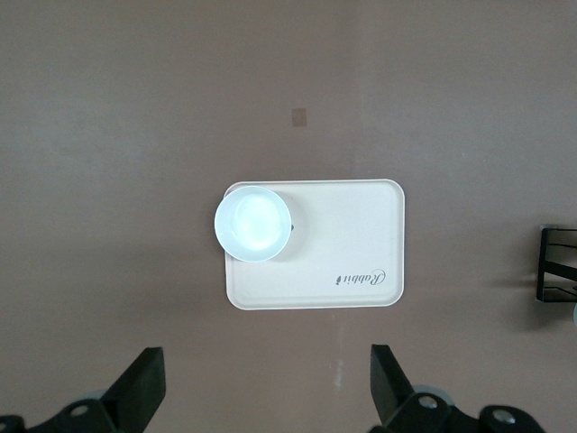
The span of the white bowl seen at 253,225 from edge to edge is 120 mm.
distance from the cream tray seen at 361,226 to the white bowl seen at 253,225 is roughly 183 mm
